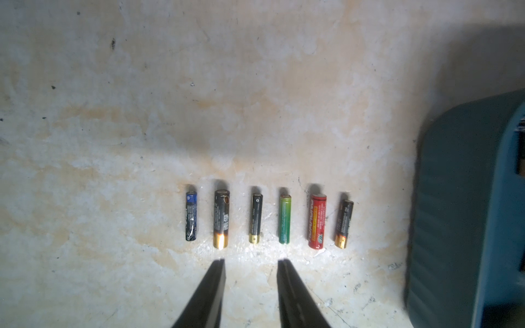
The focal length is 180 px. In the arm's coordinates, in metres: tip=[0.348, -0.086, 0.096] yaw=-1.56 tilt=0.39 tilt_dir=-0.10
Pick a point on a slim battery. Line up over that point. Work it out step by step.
Slim battery: at (256, 197)
Going straight down, the gripper lands at: (252, 216)
Offset right in the picture: about 0.003 m
Offset up in the picture: about 0.017 m
Picture right, in the arm's axes = (cos(yaw), sin(yaw)) = (cos(-1.56), sin(-1.56)) = (0.011, -1.000)
Picture up, in the arm's axes = (-sin(yaw), cos(yaw)) = (1.000, 0.011)
Move = offset right * picture right + offset up * picture up = 0.003 * (0.011, -1.000) + 0.017 * (1.000, 0.011) = (0.017, -0.003) m
Goal = tip + move = (0.348, -0.086) + (0.017, -0.003) = (0.365, -0.089) m
Length of the move = sqrt(0.017^2 + (-0.003)^2) = 0.017 m
Lined up before moving (within 0.02 m)? 0.017 < 0.02, so yes
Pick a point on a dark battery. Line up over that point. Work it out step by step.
Dark battery: at (190, 195)
Going straight down, the gripper lands at: (252, 216)
Offset right in the picture: about -0.055 m
Offset up in the picture: about 0.020 m
Picture right, in the arm's axes = (cos(yaw), sin(yaw)) = (cos(-1.56), sin(-1.56)) = (0.011, -1.000)
Picture up, in the arm's axes = (-sin(yaw), cos(yaw)) = (1.000, 0.011)
Move = offset right * picture right + offset up * picture up = -0.055 * (0.011, -1.000) + 0.020 * (1.000, 0.011) = (0.019, 0.055) m
Goal = tip + move = (0.348, -0.086) + (0.019, 0.055) = (0.367, -0.031) m
Length of the move = sqrt(0.019^2 + 0.055^2) = 0.058 m
Lined up before moving (within 0.02 m)? 0.058 >= 0.02, so no
